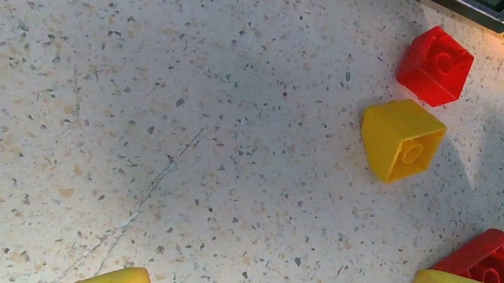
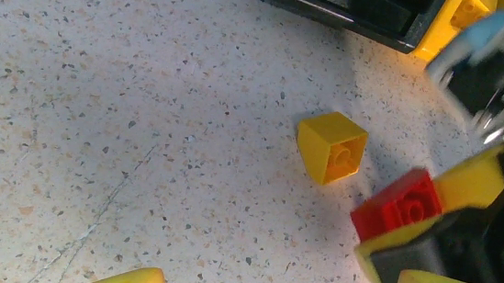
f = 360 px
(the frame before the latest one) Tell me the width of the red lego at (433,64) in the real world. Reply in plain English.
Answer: To fit around the red lego at (433,64), the fingers should spread 39 mm.
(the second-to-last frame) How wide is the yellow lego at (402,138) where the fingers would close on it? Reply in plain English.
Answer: The true width of the yellow lego at (402,138) is 43 mm.
